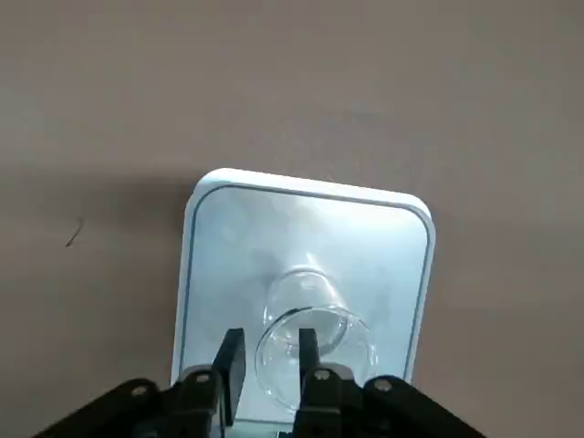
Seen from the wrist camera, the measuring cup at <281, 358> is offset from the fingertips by 0.2 cm to the right.
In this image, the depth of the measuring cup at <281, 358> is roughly 19.8 cm.
